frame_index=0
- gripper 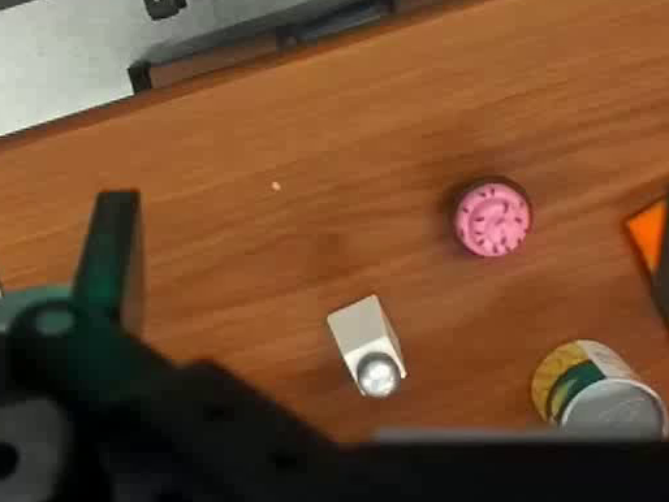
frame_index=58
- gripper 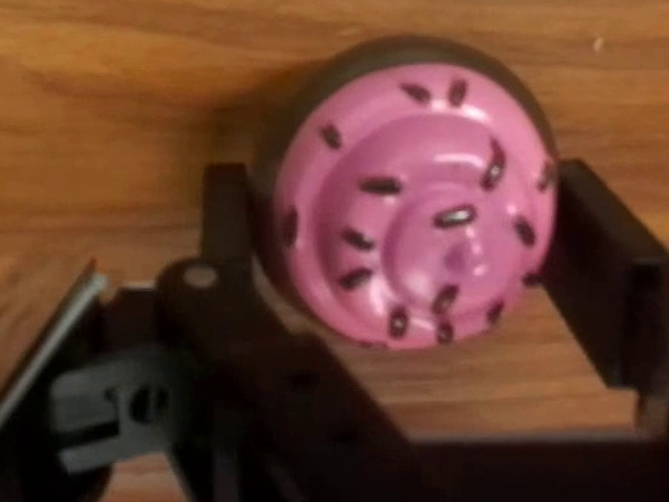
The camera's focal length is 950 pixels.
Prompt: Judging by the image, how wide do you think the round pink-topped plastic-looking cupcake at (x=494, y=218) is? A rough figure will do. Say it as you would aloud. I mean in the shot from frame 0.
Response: Forty-eight millimetres.

